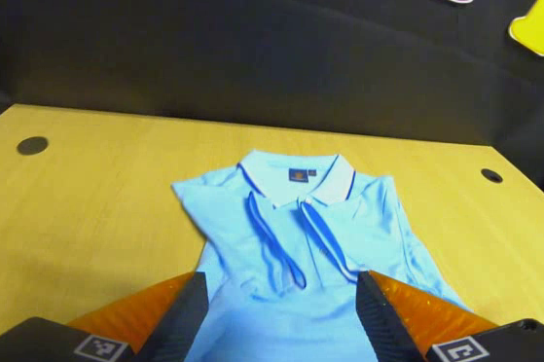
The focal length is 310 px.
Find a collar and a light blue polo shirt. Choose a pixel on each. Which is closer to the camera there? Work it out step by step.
Collar: at (263, 164), depth ≈ 43.5 cm
Light blue polo shirt: at (284, 340), depth ≈ 21.3 cm
Compare the depths: 21.3 < 43.5
Closer to the camera: light blue polo shirt
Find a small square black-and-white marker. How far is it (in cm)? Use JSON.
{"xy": [98, 347], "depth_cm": 5.9}
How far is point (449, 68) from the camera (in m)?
0.47
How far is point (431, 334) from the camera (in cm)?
7.8
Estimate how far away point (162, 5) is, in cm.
34.0
